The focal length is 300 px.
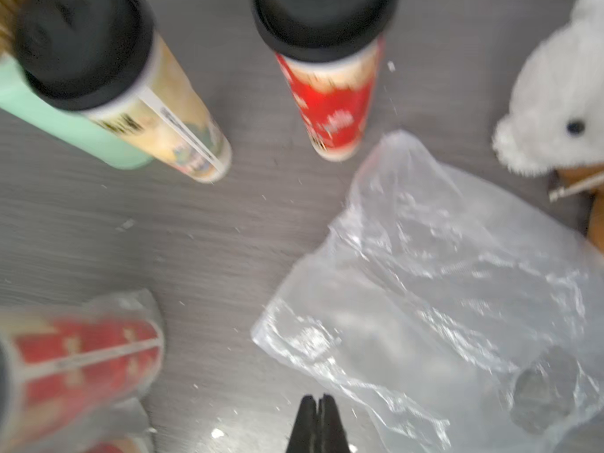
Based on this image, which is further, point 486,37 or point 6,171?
point 6,171

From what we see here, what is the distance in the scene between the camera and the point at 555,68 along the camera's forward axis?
0.23 meters

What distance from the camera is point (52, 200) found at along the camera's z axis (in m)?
0.38

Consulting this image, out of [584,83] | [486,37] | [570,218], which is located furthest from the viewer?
[486,37]

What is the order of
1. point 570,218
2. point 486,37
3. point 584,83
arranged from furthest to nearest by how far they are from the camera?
point 486,37 > point 570,218 > point 584,83

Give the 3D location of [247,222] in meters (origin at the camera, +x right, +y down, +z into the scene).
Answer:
(-0.061, -0.003, 0.339)

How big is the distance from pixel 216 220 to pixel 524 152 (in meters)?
0.33

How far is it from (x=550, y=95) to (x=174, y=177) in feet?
1.24

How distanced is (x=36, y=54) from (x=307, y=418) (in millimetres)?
229

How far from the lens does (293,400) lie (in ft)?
0.97

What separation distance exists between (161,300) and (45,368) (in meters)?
0.14

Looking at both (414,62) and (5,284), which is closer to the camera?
(414,62)

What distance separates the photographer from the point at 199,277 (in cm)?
33.7

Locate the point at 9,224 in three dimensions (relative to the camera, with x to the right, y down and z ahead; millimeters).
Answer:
(-356, 0, 387)

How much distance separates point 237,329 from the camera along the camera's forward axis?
31.9 cm

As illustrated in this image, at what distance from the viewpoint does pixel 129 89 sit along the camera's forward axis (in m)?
0.20

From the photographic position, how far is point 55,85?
18.3 cm

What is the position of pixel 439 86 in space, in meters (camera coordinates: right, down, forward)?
(0.156, -0.147, 0.333)

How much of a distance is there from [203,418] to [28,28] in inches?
12.59

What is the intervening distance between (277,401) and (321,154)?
0.25 meters

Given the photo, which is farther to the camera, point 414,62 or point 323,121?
point 414,62

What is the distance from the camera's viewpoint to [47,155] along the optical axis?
39.6 centimetres

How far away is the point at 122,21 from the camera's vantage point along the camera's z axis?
190mm
